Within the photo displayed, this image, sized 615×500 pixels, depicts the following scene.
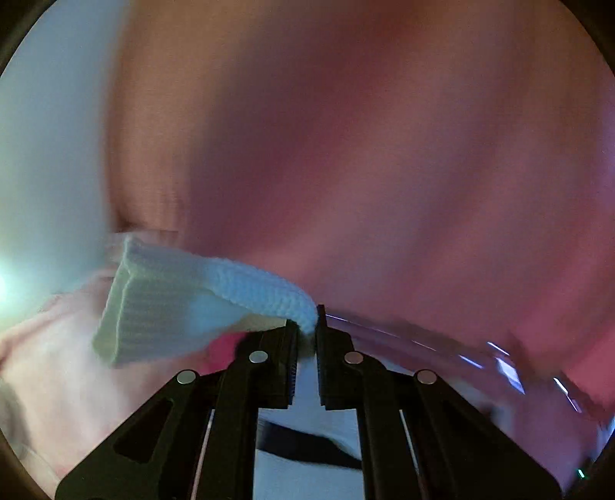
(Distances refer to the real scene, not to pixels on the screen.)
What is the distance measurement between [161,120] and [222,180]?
0.116 m

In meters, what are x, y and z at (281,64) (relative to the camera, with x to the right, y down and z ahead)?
(-0.023, -0.185, 0.179)

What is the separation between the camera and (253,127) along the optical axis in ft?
0.704

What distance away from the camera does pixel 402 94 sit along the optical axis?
180 mm

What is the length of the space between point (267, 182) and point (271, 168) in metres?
0.017

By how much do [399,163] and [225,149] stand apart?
0.187 metres

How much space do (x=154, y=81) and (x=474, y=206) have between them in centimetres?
43.2

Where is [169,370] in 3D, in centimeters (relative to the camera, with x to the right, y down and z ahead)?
(-18.5, 16.2, 25.4)

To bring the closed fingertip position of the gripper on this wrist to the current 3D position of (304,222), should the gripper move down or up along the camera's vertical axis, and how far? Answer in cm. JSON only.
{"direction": "up", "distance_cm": 6.8}

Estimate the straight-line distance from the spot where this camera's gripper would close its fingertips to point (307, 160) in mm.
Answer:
170

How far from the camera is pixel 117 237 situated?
13.33 inches

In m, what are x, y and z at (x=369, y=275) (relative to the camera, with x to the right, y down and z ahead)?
(0.088, 0.033, 0.309)

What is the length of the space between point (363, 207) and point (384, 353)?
11.43 inches

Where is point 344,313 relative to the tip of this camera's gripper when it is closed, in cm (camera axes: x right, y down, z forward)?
(6.4, 6.3, 23.2)

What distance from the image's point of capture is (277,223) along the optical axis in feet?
0.925

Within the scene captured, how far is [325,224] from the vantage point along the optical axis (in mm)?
269

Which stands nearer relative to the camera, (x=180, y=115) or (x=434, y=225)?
(x=180, y=115)

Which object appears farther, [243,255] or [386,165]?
[243,255]

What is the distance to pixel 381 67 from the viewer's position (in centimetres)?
17.1

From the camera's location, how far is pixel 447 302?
322mm

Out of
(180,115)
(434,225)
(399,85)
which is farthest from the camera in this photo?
(434,225)

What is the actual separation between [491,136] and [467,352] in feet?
1.472

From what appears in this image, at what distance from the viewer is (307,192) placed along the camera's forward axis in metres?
0.257

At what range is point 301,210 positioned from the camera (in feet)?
0.880

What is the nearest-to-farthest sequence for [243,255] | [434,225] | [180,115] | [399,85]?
1. [399,85]
2. [180,115]
3. [434,225]
4. [243,255]

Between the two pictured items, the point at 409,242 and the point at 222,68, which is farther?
the point at 409,242

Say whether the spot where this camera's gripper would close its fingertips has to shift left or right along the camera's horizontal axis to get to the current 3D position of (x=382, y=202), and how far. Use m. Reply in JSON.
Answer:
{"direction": "right", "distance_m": 0.086}
